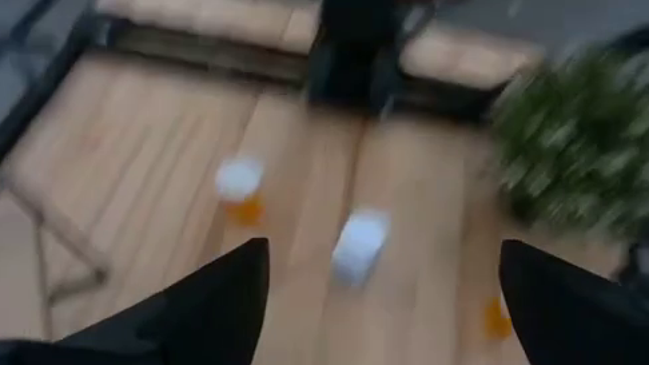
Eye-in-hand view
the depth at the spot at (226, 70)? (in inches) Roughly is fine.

24 in

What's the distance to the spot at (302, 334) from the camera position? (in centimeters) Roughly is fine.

42 cm

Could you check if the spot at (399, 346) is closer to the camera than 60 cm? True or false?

True

